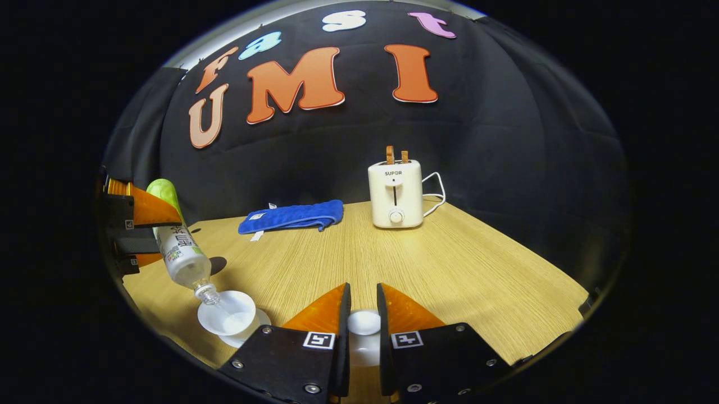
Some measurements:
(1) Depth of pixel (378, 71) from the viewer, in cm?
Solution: 48.0 centimetres.
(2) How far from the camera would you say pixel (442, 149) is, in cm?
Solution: 63.0 centimetres.
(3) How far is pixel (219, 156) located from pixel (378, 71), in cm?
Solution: 76.4 centimetres.
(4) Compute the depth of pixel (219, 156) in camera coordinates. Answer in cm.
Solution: 58.3 centimetres.
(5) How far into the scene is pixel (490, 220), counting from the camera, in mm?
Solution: 607 millimetres.
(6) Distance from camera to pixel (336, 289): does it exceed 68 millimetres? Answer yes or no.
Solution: Yes.
